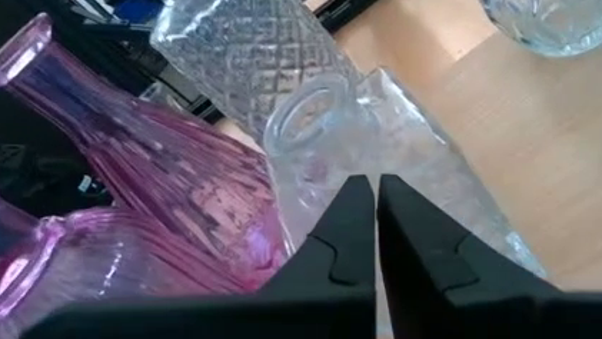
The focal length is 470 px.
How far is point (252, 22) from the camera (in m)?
0.17
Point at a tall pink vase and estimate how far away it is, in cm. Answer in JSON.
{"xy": [179, 172], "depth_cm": 18.9}
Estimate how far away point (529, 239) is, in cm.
16.1
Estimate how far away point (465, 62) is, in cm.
24.5
